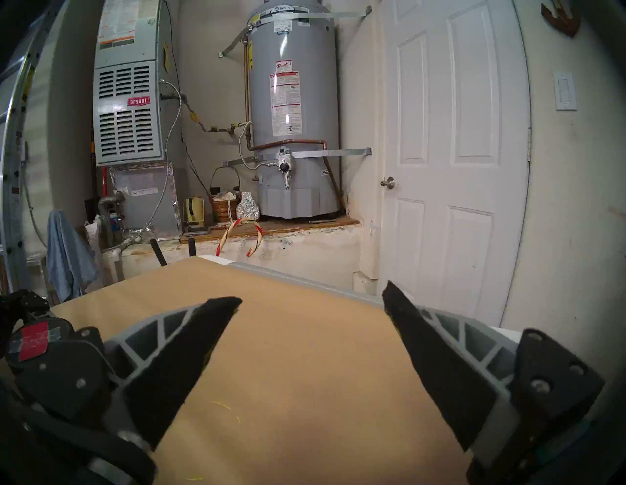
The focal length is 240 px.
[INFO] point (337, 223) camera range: 63in
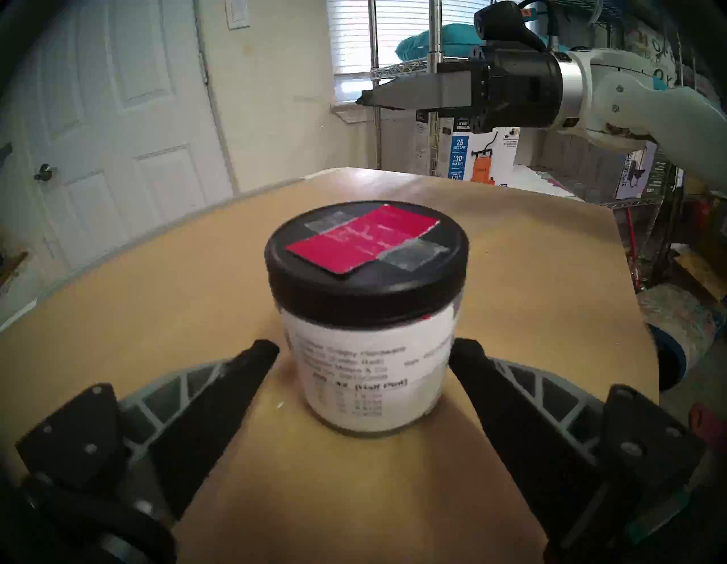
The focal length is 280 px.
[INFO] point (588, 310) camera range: 7in
